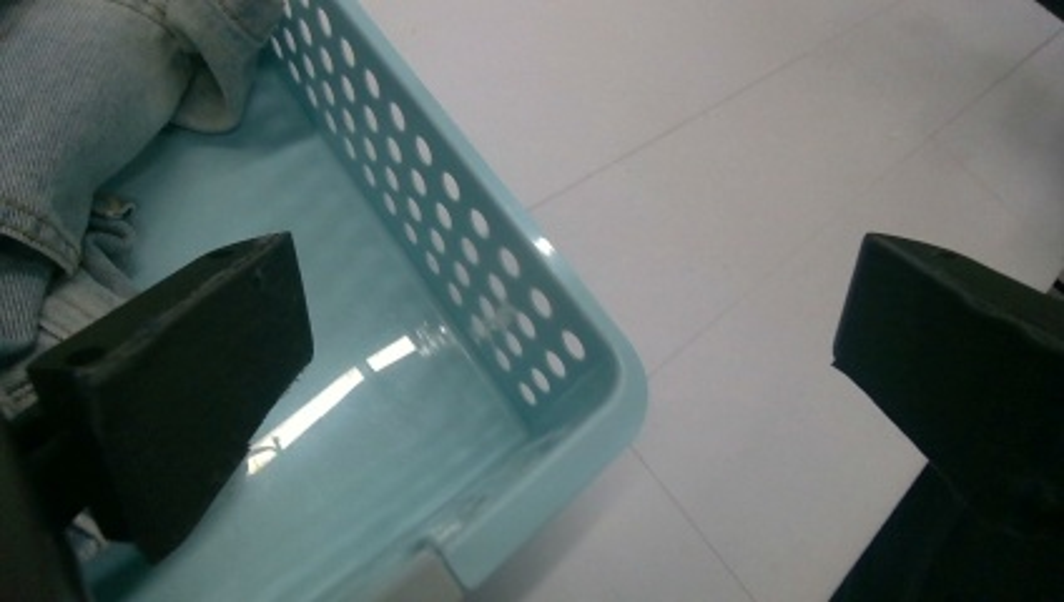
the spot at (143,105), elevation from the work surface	4 cm
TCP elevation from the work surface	11 cm
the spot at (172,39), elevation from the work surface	4 cm
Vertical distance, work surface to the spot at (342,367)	0 cm
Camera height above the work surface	21 cm
